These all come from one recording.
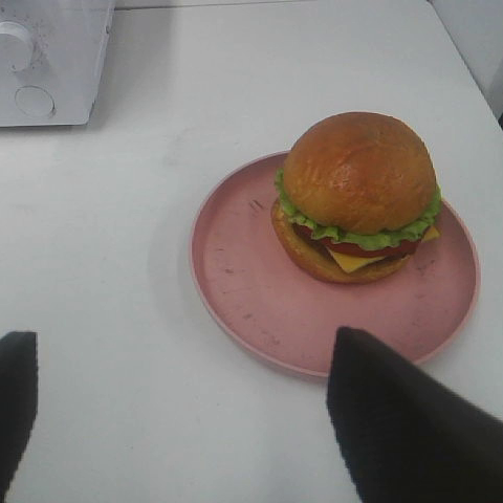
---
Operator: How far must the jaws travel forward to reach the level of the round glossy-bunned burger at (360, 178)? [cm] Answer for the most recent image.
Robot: Estimated 21.6 centimetres.
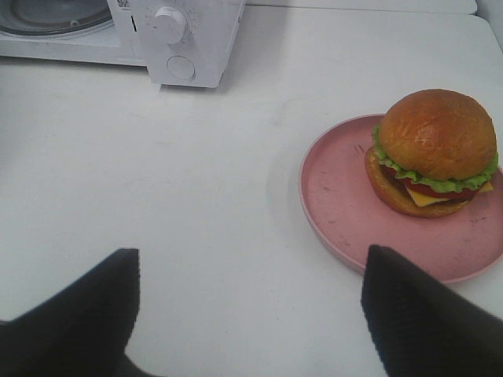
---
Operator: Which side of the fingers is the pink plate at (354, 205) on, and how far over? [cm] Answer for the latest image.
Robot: Roughly 11.5 centimetres right.
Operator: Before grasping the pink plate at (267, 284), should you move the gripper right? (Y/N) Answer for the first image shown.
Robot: Y
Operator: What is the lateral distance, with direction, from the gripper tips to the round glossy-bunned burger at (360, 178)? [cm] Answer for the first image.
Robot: About 11.6 centimetres right.
